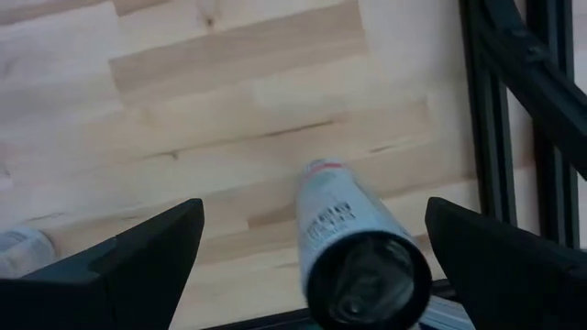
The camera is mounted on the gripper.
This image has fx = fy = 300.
Which is farther out, the tall can near column 357, row 252 or the point at column 520, row 155?
A) the tall can near column 357, row 252
B) the point at column 520, row 155
B)
Is the point at column 558, row 110 set back farther from the camera than the point at column 91, row 113?
A) Yes
B) No
B)
Need depth of the point at column 274, row 223 from the camera.
A) 11.2 inches
B) 5.7 inches
A)
Estimate the true distance between the point at column 558, row 110 and the point at column 505, row 164.
A) 5.5 inches
B) 3.6 inches
C) 8.4 inches
D) 2.3 inches
B)
